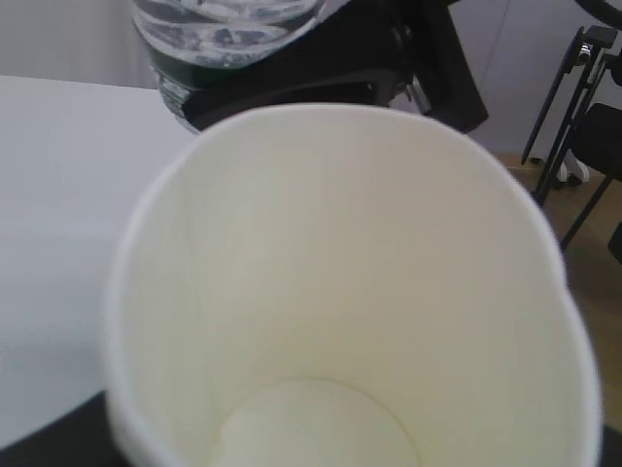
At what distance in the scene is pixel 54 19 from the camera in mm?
893

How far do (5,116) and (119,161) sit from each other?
0.120 m

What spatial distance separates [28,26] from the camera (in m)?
0.824

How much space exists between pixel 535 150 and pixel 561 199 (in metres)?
0.246

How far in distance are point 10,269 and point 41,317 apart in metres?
0.043

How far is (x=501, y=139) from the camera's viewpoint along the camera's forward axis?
1.824 metres

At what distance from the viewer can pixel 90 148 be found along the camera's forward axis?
37.4 centimetres

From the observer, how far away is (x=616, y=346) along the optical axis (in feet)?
4.055

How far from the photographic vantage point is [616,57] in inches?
50.38

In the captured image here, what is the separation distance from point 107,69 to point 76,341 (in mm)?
1057

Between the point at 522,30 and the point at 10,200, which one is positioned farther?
the point at 522,30

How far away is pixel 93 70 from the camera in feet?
3.493

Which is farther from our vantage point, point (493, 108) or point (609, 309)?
point (493, 108)

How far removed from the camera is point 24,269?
26.2cm

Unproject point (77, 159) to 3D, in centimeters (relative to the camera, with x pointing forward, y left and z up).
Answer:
(35.9, 17.4, 4.4)

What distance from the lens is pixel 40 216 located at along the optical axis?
11.82 inches

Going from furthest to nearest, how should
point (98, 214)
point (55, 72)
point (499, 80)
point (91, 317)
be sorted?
point (499, 80) > point (55, 72) > point (98, 214) > point (91, 317)

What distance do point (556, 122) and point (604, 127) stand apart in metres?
0.436

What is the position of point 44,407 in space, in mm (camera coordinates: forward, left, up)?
(200, 111, -79)

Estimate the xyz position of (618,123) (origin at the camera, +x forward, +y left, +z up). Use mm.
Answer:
(1257, -801, 247)

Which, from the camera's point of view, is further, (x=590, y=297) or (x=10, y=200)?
(x=590, y=297)

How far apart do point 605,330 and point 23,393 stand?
142.4 centimetres

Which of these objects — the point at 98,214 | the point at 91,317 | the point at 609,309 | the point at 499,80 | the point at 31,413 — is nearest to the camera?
the point at 31,413
